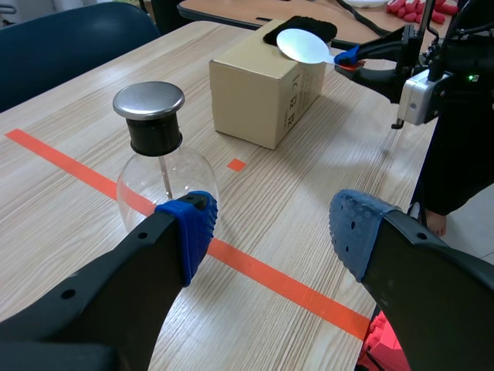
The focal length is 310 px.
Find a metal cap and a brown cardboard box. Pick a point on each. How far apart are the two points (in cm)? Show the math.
Metal cap: at (151, 100), depth ≈ 21.2 cm
Brown cardboard box: at (263, 90), depth ≈ 35.8 cm
Difference in the image plane ≈ 10.1 cm
Depth difference = 35.8 - 21.2 = 14.6 cm
Straight-line distance = √(difference in the image plane² + depth difference²) = √(10.1² + 14.6²) = 17.8 cm
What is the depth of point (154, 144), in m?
0.23
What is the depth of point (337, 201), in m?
0.13
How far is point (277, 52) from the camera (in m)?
0.38
